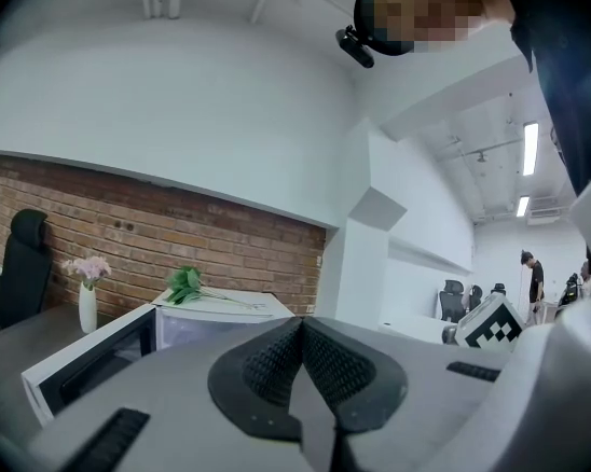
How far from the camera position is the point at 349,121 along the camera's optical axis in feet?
3.594

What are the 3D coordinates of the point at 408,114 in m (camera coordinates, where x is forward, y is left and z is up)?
(0.762, -0.705, 0.778)

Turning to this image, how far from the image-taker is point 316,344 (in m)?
0.086

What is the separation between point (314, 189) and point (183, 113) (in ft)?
2.539

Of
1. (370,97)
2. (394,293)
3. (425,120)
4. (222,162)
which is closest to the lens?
(222,162)

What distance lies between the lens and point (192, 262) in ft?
2.287

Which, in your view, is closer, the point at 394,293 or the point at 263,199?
the point at 263,199

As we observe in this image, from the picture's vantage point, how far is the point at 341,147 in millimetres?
1014

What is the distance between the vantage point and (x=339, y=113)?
1.048m

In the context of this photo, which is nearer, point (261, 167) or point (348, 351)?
point (348, 351)

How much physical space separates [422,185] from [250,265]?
2047 mm

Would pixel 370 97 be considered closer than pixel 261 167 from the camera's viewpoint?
No

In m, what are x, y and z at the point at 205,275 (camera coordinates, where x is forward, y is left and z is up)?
(0.718, 0.434, -0.188)

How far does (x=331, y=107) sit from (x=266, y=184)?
2.849 feet

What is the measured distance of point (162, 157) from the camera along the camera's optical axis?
548 mm

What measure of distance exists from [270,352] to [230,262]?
77.5cm

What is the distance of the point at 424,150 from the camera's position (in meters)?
1.824

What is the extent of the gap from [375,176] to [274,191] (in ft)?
1.802

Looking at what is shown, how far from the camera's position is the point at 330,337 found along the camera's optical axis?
3.10 inches

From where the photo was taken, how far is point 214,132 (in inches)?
25.73

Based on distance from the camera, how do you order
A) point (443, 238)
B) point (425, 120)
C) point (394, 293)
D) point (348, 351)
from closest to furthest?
point (348, 351)
point (425, 120)
point (394, 293)
point (443, 238)

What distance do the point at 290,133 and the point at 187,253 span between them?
2.749ft

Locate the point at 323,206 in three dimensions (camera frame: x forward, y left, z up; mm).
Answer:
(890, -153, 166)
